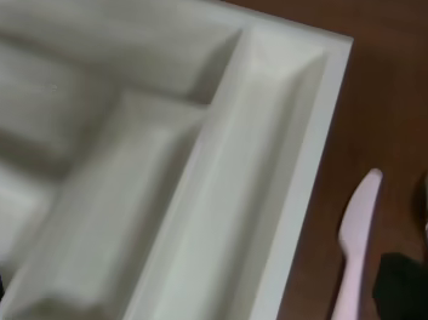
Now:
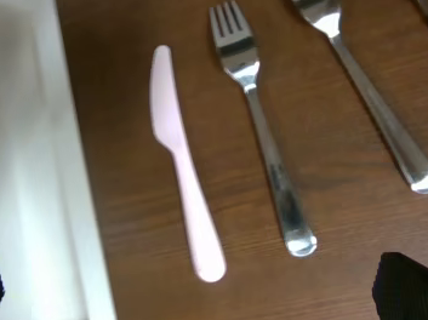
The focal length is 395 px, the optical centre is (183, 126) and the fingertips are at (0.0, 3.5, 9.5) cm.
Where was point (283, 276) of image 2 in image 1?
out of view
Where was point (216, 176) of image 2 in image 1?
[374, 301]
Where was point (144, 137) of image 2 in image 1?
[329, 229]
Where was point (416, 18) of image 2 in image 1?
out of view
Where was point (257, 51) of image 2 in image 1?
out of view
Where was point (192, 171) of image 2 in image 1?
[357, 283]
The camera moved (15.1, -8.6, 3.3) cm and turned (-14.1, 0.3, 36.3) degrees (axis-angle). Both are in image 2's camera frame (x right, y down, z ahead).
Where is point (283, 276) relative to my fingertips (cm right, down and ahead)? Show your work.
Match in image 1: out of view, so can't triangulate
Depth by eye ≈ 26.4 cm
Right of the camera = (x - centre x) × depth / focal length = (283 - 183) × 26.4 / 395 = 6.7 cm
Down from the camera = (y - centre y) × depth / focal length = (276 - 126) × 26.4 / 395 = 10.0 cm
Offset = (right, down, depth) - fingertips = (6.7, 10.0, 26.4) - (0.0, 3.5, 9.5) = (6.7, 6.5, 16.9) cm
Is that point where the fingertips would close? no
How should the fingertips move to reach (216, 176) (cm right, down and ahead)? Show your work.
Match in image 1: (374, 301)
Lens distortion: small
With the camera's turn undone = (374, 301) rotated by (14.1, -0.3, -36.3) degrees = (400, 63)
Parallax in x = 400 - 216 = 184 px
Pixels from centre = 400 - 183 = 217 px
Depth = (focal length × move right - pixels from centre × move ahead) / parallax = (395 × 15.1 - 217 × 3.3) / 184 = (5964.5 - 716.1) / 184 = 5248.4 / 184 = 28.5 cm
Right of the camera = (x - centre x) × depth / focal length = (216 - 183) × 28.5 / 395 = 2.4 cm
Down from the camera = (y - centre y) × depth / focal length = (176 - 126) × 28.5 / 395 = 3.6 cm
Offset = (right, down, depth) - fingertips = (2.4, 3.6, 28.5) - (0.0, 3.5, 9.5) = (2.4, 0.1, 19.0) cm
Is that point where the fingertips would close? no
